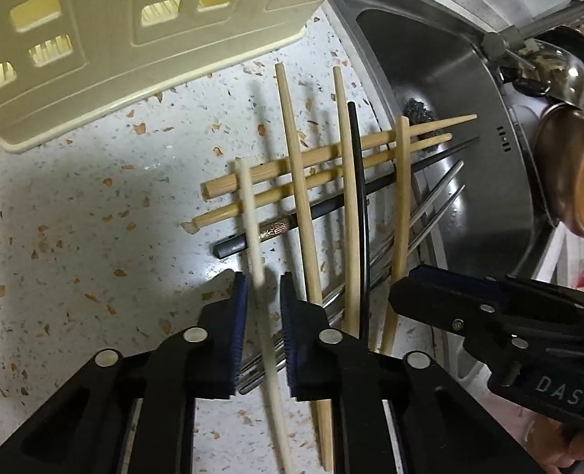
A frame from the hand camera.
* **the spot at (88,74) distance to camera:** 0.073 m
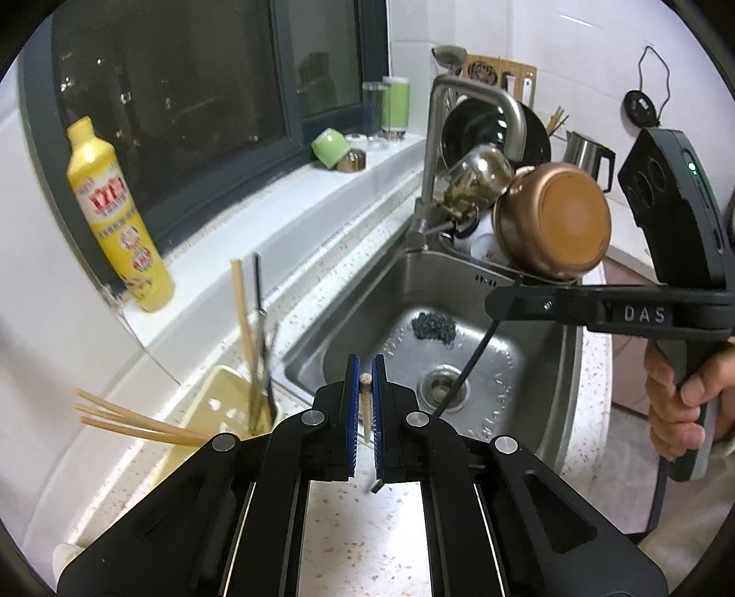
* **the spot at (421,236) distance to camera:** 0.515 m
